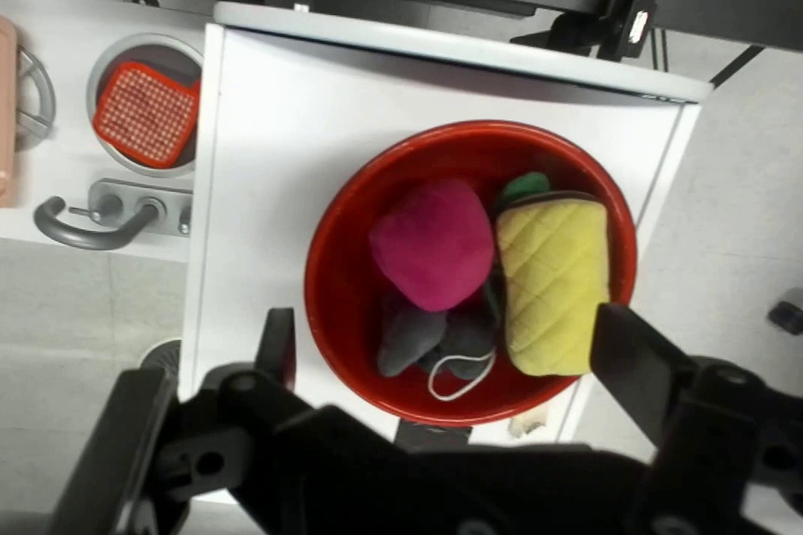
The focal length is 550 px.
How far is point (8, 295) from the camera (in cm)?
121.7
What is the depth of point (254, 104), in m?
0.28
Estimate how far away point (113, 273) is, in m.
1.21
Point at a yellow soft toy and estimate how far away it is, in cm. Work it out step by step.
Location: (553, 287)
Edge pixels: (550, 198), (559, 375)
Size in the image = √((559 - 550)² + (375 - 198)²) = 177 px
Real size ≈ 7.9 cm
Distance from the camera = focal length · real size / size in the image = 550 · 7.9 / 177 = 24.5 cm
